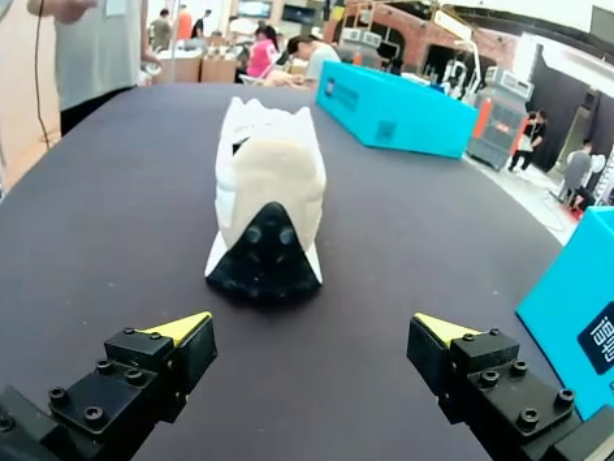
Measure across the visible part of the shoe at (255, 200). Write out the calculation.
Real span ≈ 6.9 cm
Endpoints: (216, 196), (321, 207)
Apparent span = sqrt((321 - 216)^2 + (207 - 196)^2) = 106 px
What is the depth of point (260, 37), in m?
2.845
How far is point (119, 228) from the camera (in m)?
0.227
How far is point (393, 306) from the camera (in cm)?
22.0
